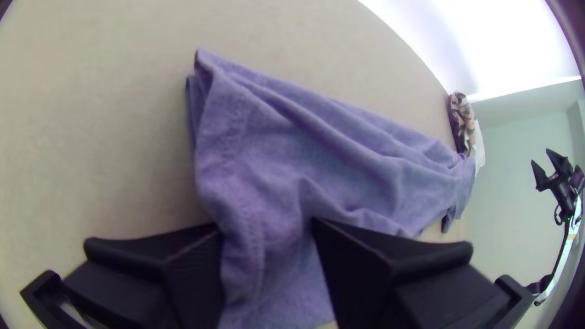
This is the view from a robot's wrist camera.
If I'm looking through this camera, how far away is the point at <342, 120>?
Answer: Around 14.0 centimeters.
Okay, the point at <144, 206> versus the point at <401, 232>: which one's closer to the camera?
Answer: The point at <144, 206> is closest.
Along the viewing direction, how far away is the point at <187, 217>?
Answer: I'd say 10.0 centimeters.
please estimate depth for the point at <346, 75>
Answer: About 18.2 centimeters from the camera.
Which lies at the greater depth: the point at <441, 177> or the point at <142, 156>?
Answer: I'd go with the point at <441, 177>.
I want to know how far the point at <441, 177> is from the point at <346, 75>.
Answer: Around 18.3 centimeters.
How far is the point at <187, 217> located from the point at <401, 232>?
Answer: Around 17.5 centimeters.
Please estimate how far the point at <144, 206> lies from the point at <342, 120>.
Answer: Estimated: 13.4 centimeters.
